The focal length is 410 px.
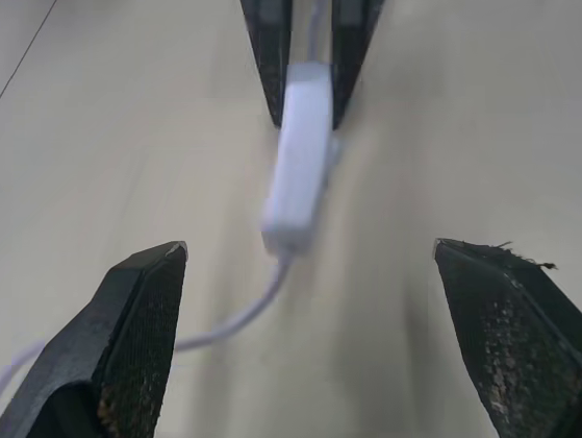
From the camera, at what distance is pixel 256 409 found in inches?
5.73

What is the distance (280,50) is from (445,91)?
0.091 metres

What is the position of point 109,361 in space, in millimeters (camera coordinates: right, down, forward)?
(-27, 21, 61)

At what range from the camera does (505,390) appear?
0.244 ft

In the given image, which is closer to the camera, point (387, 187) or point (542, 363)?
point (542, 363)

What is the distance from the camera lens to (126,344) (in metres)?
0.065

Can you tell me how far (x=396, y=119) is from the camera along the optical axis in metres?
0.179

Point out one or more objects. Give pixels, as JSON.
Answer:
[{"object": "thin white cord", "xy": [227, 324]}]

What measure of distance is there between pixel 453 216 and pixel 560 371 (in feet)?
0.323

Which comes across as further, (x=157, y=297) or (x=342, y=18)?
(x=342, y=18)

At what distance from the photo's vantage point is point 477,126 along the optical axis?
168 mm

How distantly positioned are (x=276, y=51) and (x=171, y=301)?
7.7 cm

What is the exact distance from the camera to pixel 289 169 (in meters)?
0.108

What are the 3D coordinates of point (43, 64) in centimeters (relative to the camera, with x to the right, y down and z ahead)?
(-17.9, -11.2, 28.7)

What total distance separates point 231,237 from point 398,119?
0.290ft

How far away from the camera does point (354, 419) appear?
13.6 cm

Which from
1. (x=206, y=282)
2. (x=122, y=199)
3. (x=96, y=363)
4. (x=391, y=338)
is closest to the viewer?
(x=96, y=363)

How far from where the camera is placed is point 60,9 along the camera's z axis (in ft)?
1.014
